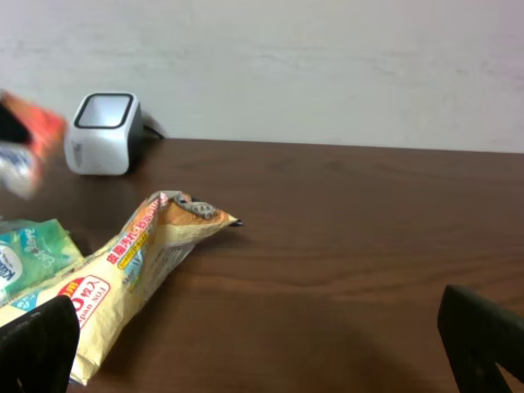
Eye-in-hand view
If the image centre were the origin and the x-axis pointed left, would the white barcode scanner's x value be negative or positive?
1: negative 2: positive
2
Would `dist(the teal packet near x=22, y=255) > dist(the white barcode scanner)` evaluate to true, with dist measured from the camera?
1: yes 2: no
2
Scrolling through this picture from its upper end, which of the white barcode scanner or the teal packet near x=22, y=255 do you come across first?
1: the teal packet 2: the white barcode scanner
2
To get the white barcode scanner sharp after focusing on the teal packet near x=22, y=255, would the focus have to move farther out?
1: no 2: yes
2
